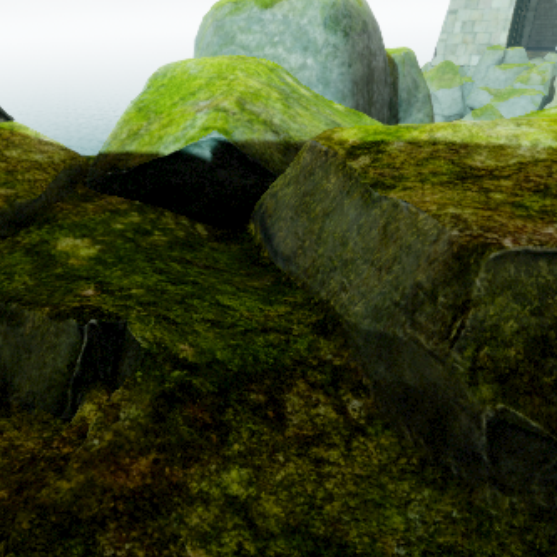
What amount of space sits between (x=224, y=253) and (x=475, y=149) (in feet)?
4.43

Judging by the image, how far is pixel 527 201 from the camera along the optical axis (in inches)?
79.7

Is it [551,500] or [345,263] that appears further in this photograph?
[345,263]

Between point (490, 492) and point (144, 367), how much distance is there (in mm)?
1159

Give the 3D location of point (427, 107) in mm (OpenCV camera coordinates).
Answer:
(2176, -2517, 8897)

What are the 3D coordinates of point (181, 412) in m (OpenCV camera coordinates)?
(-0.33, 0.45, 1.72)

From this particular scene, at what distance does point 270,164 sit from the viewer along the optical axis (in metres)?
3.48

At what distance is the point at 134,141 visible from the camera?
371 centimetres

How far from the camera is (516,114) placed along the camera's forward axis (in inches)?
1854

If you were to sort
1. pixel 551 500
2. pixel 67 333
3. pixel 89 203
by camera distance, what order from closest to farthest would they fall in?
1. pixel 551 500
2. pixel 67 333
3. pixel 89 203

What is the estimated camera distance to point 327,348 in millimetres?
2080

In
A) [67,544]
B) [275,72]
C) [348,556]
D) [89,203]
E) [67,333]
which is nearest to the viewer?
[67,544]

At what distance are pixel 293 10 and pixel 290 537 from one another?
6844mm

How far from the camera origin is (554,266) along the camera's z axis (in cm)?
172

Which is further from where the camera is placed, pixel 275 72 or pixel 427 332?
pixel 275 72

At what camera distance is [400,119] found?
8670 millimetres

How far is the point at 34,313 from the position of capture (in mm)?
2125

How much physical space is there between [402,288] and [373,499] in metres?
0.71

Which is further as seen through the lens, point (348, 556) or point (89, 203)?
point (89, 203)

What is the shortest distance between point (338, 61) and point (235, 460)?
6348 millimetres

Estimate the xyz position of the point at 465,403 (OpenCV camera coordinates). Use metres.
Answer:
(0.53, 0.37, 1.60)

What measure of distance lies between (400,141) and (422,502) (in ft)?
5.33

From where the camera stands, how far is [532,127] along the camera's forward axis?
2.56 metres
